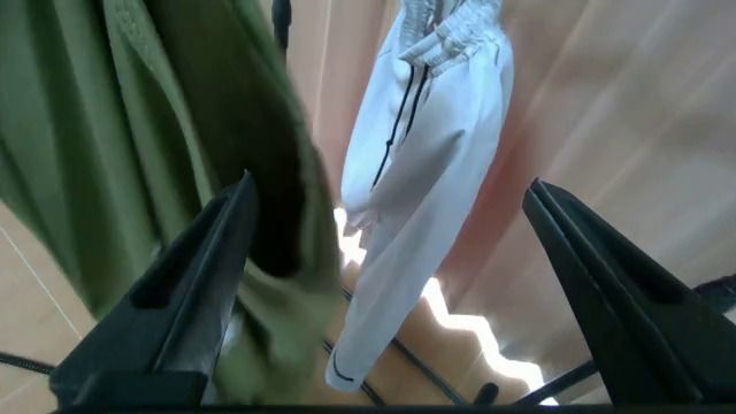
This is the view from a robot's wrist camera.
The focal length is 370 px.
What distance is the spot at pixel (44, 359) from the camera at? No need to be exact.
roughly 37 in
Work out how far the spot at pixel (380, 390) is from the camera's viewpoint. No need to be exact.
roughly 39 in
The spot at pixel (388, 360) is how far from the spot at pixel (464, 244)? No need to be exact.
roughly 15 in
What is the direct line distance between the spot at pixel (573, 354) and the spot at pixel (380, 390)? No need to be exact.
roughly 20 in
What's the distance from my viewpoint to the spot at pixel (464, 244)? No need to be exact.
roughly 38 in
